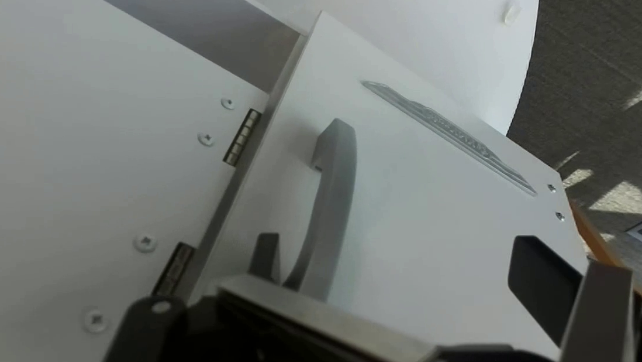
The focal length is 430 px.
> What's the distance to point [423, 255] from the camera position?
22.8cm.
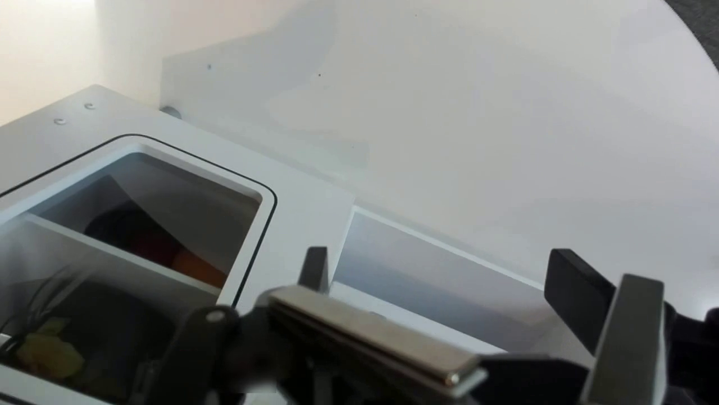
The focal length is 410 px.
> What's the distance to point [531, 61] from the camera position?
35.2cm.
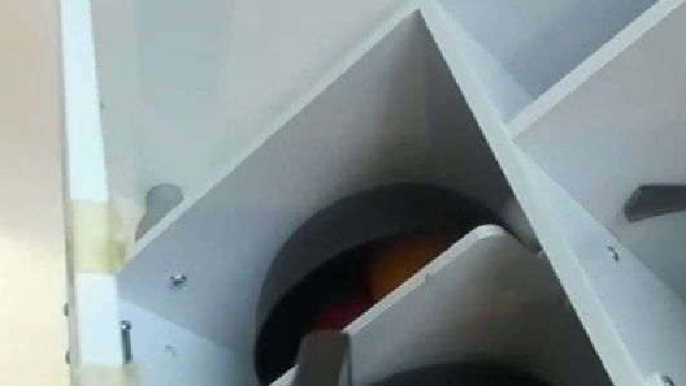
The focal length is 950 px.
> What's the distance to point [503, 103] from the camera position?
41.3cm.
